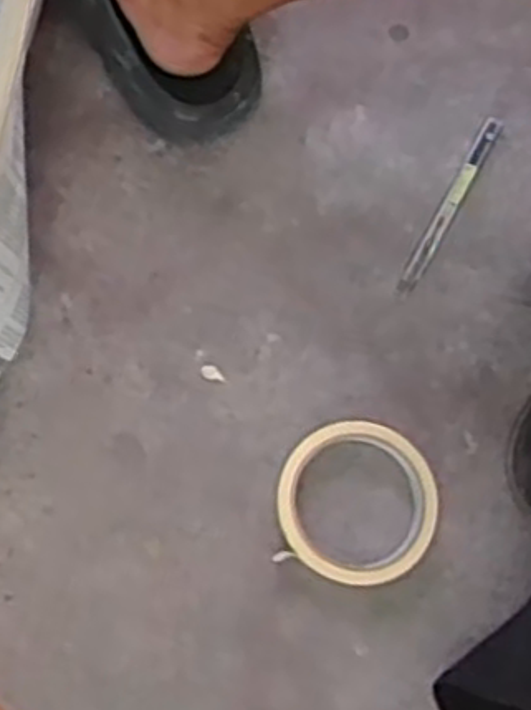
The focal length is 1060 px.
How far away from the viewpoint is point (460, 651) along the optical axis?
26.27 inches

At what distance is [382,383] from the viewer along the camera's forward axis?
69.3 cm

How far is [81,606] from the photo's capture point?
2.142 feet

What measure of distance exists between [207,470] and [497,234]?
0.248m

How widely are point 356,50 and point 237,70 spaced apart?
3.99 inches

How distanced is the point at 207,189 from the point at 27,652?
312 millimetres

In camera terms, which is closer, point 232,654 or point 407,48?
point 232,654

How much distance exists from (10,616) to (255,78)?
370mm

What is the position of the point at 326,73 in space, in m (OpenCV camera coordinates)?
(0.043, -0.196, 0.723)

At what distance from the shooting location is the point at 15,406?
671 mm

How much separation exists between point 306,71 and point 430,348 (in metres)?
0.208

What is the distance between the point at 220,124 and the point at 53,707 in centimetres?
37.1

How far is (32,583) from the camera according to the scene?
2.143ft

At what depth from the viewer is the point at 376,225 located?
70.7 centimetres

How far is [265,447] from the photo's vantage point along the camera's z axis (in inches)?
26.65

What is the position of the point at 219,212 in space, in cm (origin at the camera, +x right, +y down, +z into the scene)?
(-3.1, -9.6, 70.3)

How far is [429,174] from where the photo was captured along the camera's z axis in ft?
2.342

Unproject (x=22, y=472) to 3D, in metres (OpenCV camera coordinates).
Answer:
(-0.152, 0.073, 0.665)

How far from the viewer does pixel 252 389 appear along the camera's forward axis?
684 mm

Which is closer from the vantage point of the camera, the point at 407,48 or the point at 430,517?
the point at 430,517

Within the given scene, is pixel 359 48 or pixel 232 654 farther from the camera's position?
pixel 359 48
